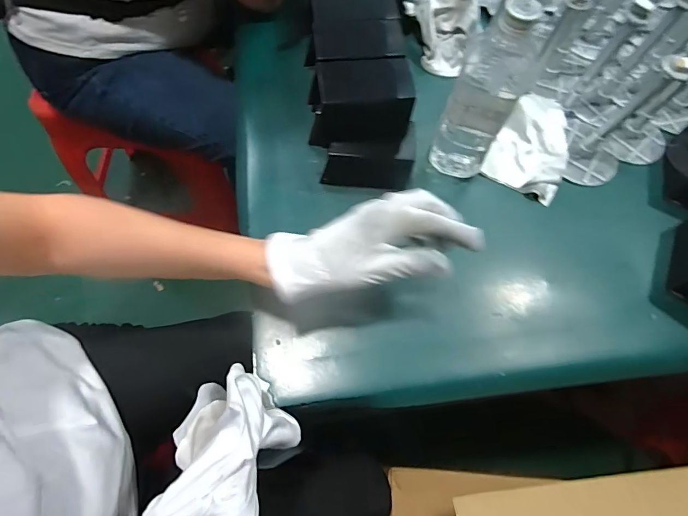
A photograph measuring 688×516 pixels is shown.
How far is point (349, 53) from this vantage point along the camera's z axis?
41.6 cm

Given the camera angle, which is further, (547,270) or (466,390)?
(547,270)

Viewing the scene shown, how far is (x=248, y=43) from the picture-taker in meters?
0.576

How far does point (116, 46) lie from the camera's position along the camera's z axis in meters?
0.651

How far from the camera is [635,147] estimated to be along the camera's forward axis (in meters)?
0.539

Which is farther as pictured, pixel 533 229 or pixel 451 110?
pixel 533 229

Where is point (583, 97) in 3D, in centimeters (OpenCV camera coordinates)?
(33.3, -22.2, 56.2)

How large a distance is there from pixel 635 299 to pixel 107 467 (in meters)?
0.575

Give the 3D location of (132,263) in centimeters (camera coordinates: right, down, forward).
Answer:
(-19.1, 0.5, 36.6)

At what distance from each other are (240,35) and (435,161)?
34.1 centimetres

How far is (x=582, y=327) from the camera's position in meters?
0.455

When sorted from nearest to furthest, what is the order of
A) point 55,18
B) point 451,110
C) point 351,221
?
1. point 351,221
2. point 451,110
3. point 55,18

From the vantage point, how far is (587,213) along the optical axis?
491 mm

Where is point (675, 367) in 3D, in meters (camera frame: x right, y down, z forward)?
(0.350, 0.115, 0.428)

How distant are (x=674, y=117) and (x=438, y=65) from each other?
33.8cm

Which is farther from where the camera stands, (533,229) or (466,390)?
(533,229)

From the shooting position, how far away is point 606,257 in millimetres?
474

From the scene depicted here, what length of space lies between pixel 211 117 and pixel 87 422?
18.22 inches

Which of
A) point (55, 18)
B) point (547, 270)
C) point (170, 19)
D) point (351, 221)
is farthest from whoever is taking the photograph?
point (170, 19)

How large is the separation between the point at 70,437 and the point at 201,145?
0.469 meters

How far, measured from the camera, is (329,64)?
0.412 meters

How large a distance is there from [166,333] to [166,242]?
21.0cm

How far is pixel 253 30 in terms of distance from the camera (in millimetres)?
587
